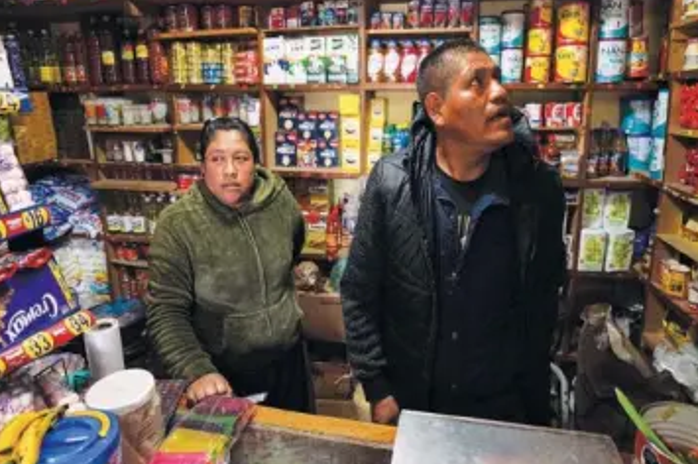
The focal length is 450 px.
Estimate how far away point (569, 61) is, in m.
2.53
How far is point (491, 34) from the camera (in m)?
2.63
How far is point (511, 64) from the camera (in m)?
2.62
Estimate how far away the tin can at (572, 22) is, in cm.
250.6
